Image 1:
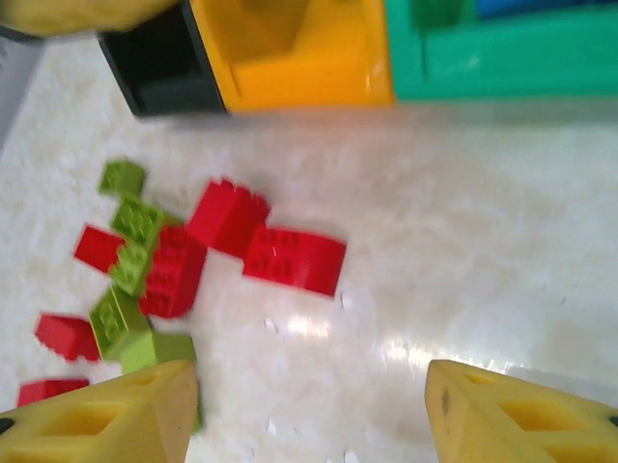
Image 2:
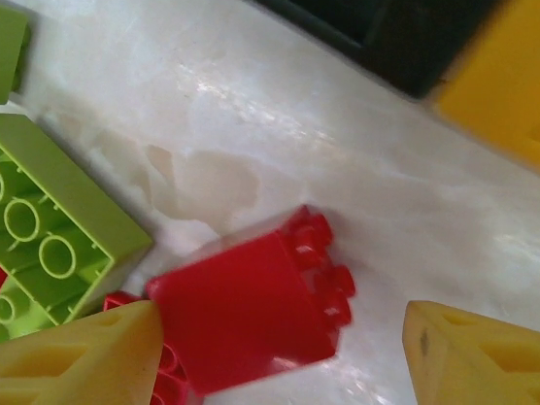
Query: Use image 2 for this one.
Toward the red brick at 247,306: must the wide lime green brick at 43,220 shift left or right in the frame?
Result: right
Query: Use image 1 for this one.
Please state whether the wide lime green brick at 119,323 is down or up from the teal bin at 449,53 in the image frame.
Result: down
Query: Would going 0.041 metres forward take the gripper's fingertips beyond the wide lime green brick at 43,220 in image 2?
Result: yes
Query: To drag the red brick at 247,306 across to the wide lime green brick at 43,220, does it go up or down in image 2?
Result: up
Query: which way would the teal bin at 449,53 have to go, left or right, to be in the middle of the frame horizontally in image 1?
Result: left
